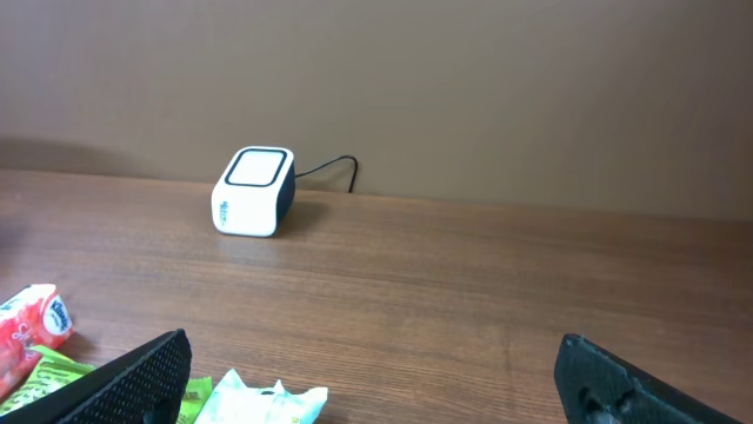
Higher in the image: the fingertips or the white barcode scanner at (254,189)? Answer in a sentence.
The white barcode scanner at (254,189) is higher in the image.
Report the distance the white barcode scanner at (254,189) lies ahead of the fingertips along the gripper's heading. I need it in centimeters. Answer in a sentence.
Along the tool axis, the white barcode scanner at (254,189) sits beyond the tool tip by 38.5 cm.
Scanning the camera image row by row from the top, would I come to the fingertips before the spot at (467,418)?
Yes.
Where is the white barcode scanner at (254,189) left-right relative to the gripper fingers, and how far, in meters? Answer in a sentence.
To line the gripper up with the white barcode scanner at (254,189), it needs to move 0.155 m to the left.
